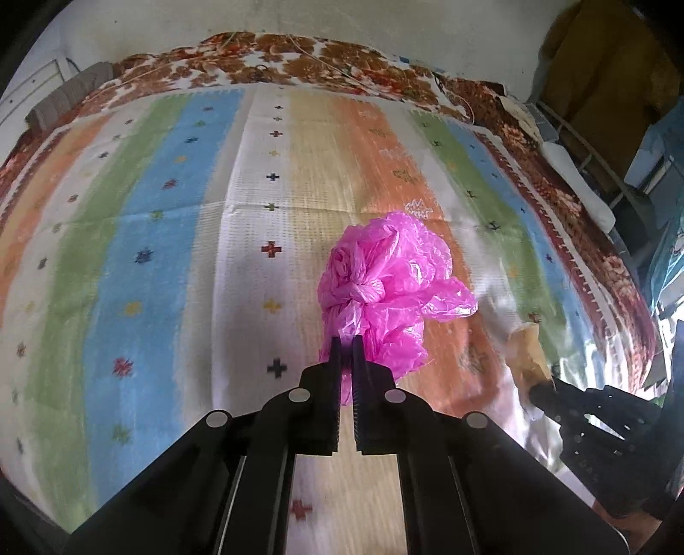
Q: Which one is closer to the lens, the spot at pixel (348, 253) or the spot at pixel (209, 291), in this image?
[1] the spot at pixel (209, 291)
[2] the spot at pixel (348, 253)
A: 2
Q: Between the spot at pixel (287, 398) and the spot at pixel (220, 473), what's closest to the camera?
[1] the spot at pixel (220, 473)
[2] the spot at pixel (287, 398)
A: 1
Q: Distance, the spot at pixel (482, 246) to the spot at pixel (550, 258)?
[1] 10.6 inches
[2] 7.5 inches
[3] 20.8 inches
[4] 14.8 inches
A: 2
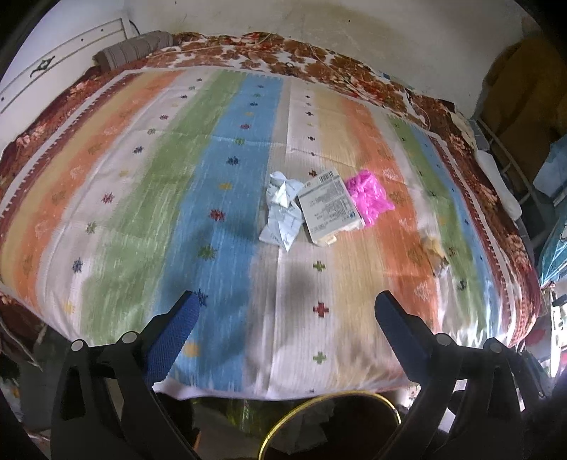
Q: Which one is closer to the lens, the spot at pixel (162, 90) or the spot at pixel (332, 103), in this image?
[1] the spot at pixel (162, 90)
[2] the spot at pixel (332, 103)
A: 1
Q: Between the spot at pixel (450, 317) and the spot at pixel (370, 81), what's closest to the camera?
[1] the spot at pixel (370, 81)
[2] the spot at pixel (450, 317)
A: 2
Q: Distance, the spot at pixel (450, 317) to the spot at pixel (370, 81)?
[1] 14.8 inches
[2] 9.2 inches
[3] 38.4 inches
[4] 23.8 inches
A: 3
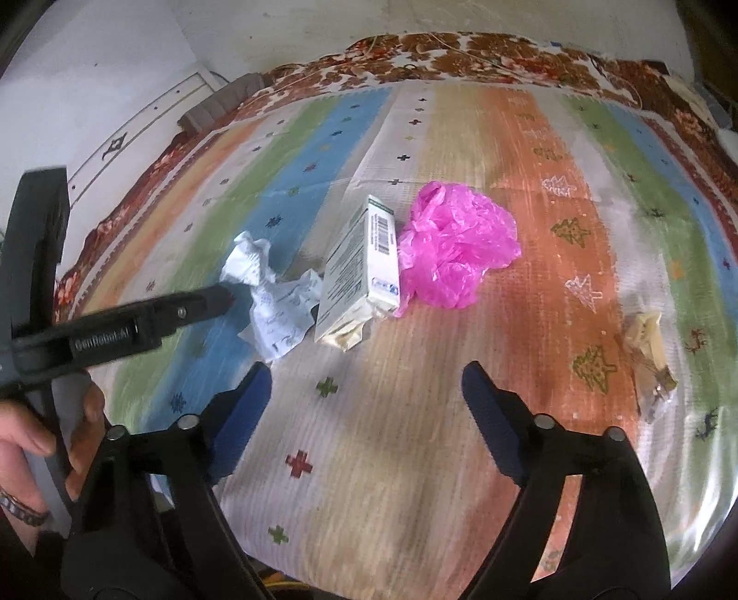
Q: Which one is closer to the lens, the spot at pixel (204, 401) or the spot at pixel (194, 223), in this image?
[1] the spot at pixel (194, 223)
[2] the spot at pixel (204, 401)
A: 2
Q: Between the spot at pixel (173, 105) and the spot at pixel (430, 273), what's closest to the camera?
[1] the spot at pixel (173, 105)
[2] the spot at pixel (430, 273)
A: 2
Q: Distance, the spot at pixel (484, 241) to the spot at pixel (469, 153)?
[1] 8.1 inches
[2] 17.7 inches
A: 1
